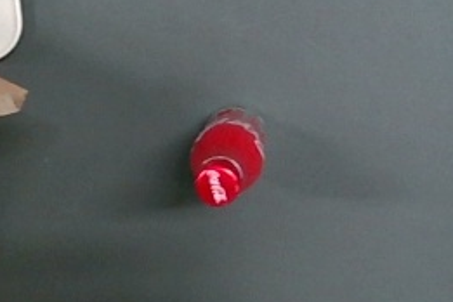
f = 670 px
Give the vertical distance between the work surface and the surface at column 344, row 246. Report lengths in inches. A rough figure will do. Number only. 0
